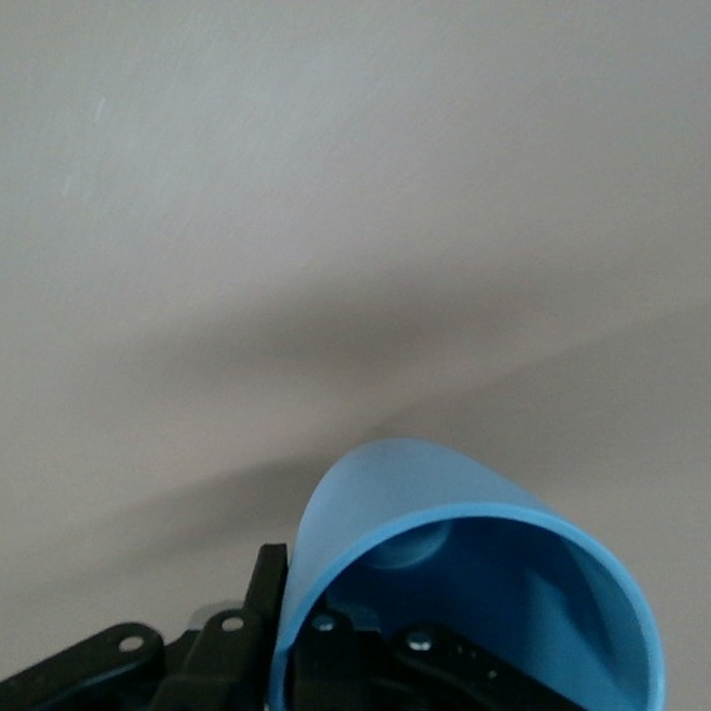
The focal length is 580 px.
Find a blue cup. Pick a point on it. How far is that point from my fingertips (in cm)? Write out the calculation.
Where the fingertips would meet: pixel (291, 578), depth ≈ 16.4 cm
Blue cup: pixel (511, 585), depth ≈ 18.1 cm
Forward = object depth − fingertip depth = 18.1 − 16.4 = 1.7 cm
Right of the fingertips ≈ 6.9 cm
Down from the fingertips ≈ 0.9 cm
Total distance = √(forward² + right² + down²) = √(1.7² + 6.9² + 0.9²) = 7.2 cm
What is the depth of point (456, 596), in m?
0.201
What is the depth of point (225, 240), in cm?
21.6
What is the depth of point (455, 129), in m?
0.209
